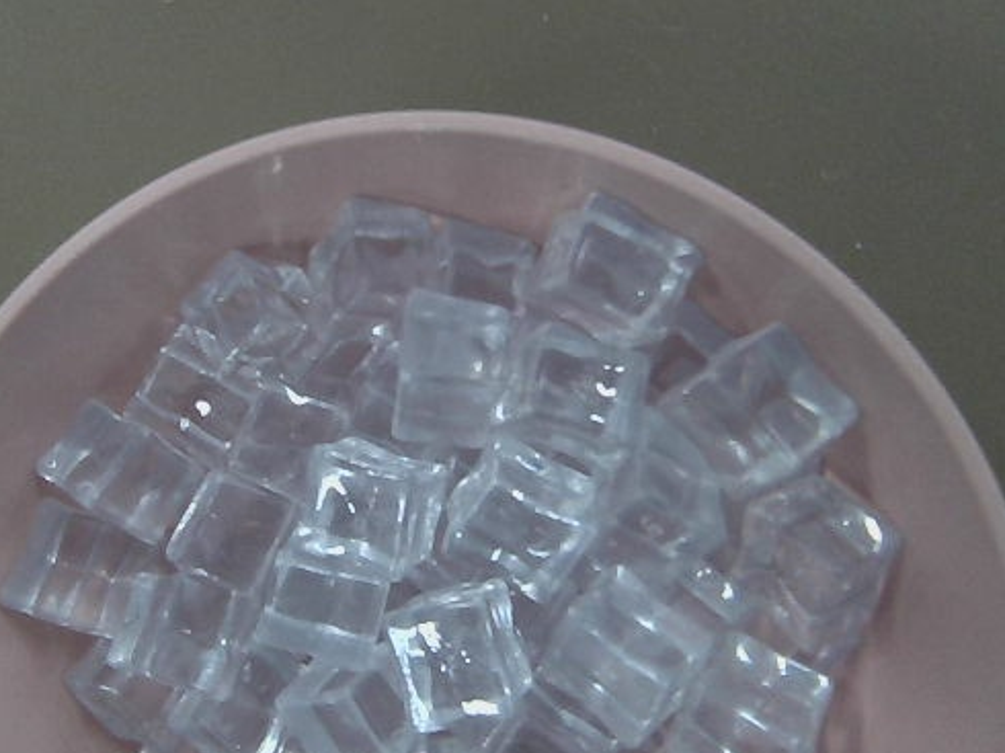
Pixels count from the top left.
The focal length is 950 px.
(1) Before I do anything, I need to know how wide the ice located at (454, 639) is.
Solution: About 2.6 centimetres.
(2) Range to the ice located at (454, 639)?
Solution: 19.4 centimetres from the camera.
